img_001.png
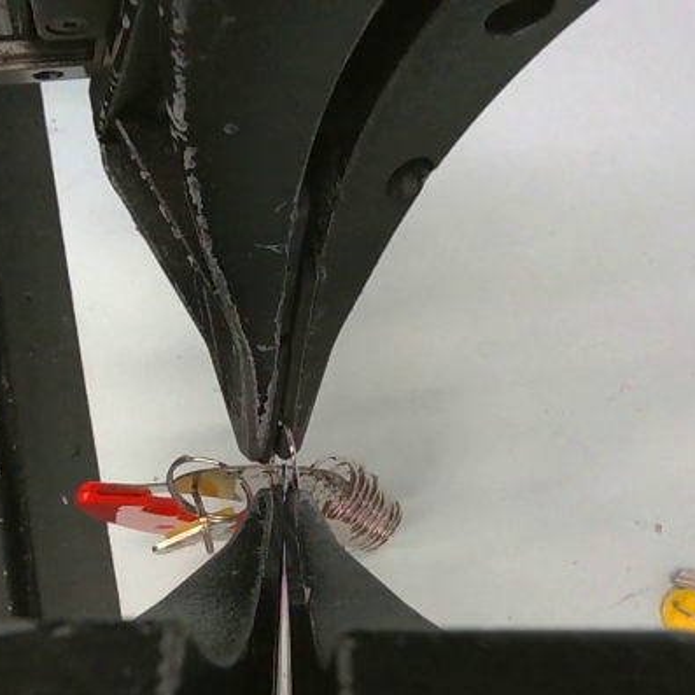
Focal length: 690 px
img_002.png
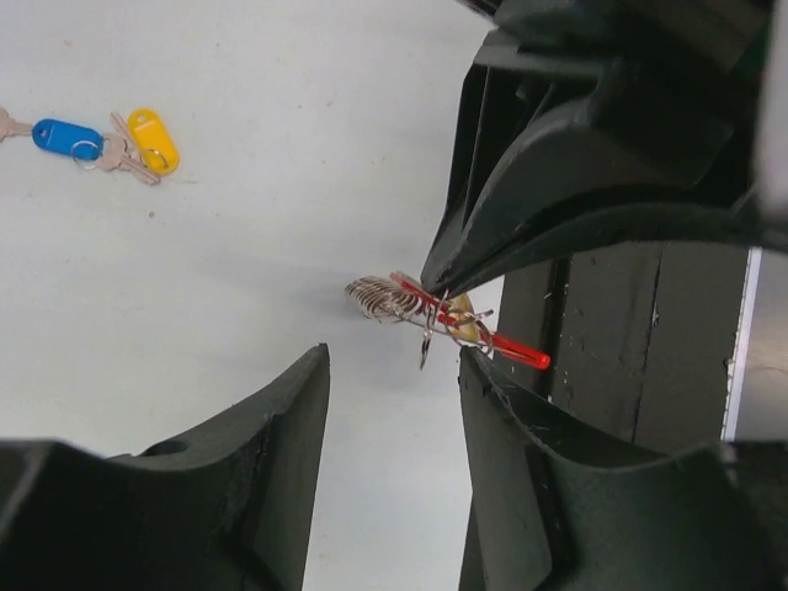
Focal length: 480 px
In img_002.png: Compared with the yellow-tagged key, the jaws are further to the right in the image.
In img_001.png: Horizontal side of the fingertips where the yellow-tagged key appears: right
